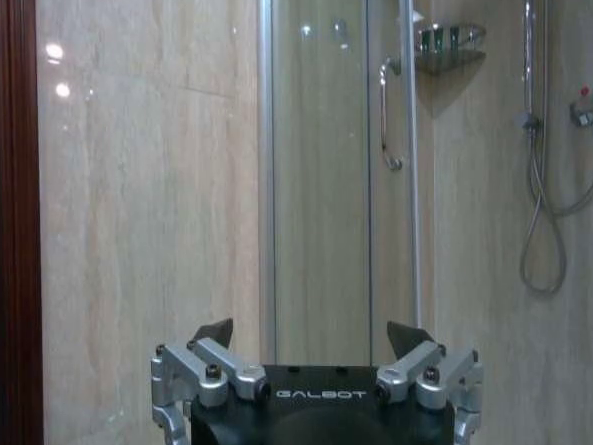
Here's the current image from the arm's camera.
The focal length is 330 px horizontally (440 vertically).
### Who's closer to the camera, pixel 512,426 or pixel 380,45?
pixel 380,45

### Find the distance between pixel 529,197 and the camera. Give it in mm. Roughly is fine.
1111mm

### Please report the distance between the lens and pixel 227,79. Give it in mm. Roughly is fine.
872mm

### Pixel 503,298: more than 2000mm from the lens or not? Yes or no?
no

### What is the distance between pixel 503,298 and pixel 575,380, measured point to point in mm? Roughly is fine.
257mm

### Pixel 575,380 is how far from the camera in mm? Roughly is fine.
1018mm

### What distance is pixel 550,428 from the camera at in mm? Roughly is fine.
1069mm

